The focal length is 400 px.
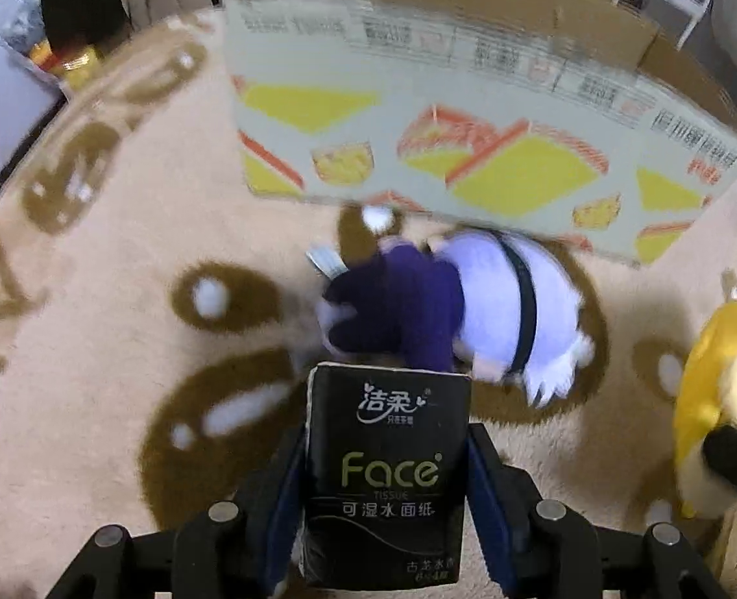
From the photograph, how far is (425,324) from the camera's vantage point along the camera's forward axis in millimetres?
137

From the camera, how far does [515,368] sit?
14.3cm

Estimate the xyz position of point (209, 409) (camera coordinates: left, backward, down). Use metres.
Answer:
(0.068, -0.156, 0.045)

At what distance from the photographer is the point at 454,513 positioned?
0.320 feet

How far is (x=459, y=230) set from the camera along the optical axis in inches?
8.07

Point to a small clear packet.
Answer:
[326,259]

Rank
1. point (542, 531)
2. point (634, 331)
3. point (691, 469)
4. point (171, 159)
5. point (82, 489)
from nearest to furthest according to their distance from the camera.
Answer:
point (542, 531), point (691, 469), point (82, 489), point (634, 331), point (171, 159)

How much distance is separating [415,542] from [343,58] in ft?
0.516

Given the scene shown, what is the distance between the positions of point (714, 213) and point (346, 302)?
35.4 cm

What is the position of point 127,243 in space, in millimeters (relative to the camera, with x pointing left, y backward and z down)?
(131, -189, -33)

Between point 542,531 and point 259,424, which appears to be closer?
point 542,531

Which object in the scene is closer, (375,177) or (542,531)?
(542,531)

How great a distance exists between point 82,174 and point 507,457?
1.033 feet

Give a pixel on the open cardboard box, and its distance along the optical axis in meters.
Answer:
(475,123), 0.145 meters

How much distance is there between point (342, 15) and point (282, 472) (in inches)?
5.47

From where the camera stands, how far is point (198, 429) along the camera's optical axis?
15.2cm

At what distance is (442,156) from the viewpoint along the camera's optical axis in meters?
0.164

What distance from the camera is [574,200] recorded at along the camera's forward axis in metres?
0.173

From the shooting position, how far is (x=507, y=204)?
0.604 ft
